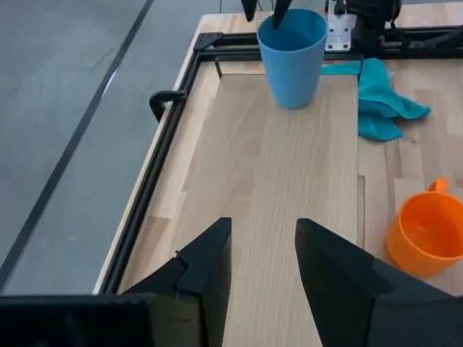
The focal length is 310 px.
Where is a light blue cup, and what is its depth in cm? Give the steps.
Pixel: (294, 38)
Endpoints: (261, 58), (322, 58)
Size in pixels = 322 − 261 = 61 px
True size ≈ 6.8 cm
Depth = focal length × true size / size in pixels = 310 × 6.8 / 61 = 34.6 cm
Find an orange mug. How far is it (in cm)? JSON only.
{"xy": [433, 235], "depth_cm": 42.2}
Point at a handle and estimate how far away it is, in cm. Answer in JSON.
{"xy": [440, 186], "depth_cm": 39.9}
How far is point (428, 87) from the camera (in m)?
0.58
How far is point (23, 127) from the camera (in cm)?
204.6
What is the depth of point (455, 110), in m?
0.55
